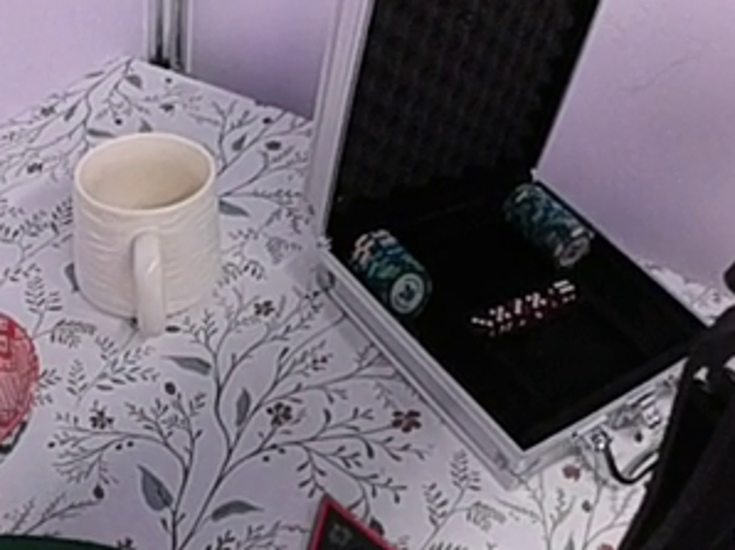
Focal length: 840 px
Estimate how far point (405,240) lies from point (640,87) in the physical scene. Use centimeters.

24.1 cm.

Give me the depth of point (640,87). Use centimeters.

65.4 cm.

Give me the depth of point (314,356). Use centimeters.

52.9 cm.

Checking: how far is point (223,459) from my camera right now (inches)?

18.0 in.

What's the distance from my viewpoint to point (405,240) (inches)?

23.5 in.

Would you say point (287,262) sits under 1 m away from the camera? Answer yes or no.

Yes.

